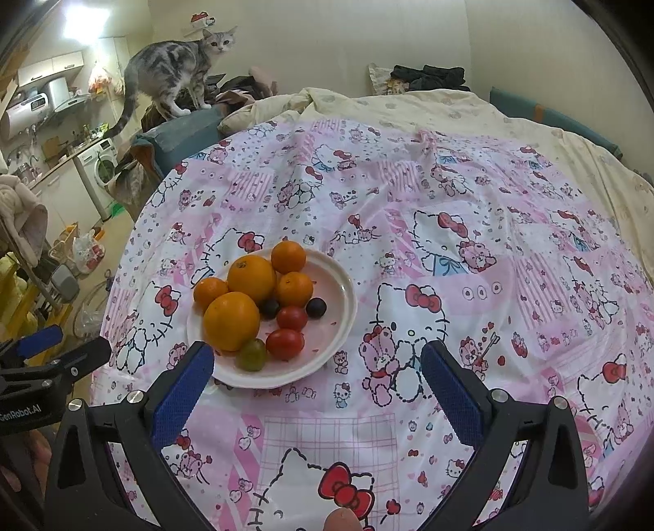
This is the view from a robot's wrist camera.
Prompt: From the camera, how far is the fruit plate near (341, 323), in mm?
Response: 254

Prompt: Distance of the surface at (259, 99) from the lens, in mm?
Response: 1039

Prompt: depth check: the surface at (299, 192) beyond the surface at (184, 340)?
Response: Yes.

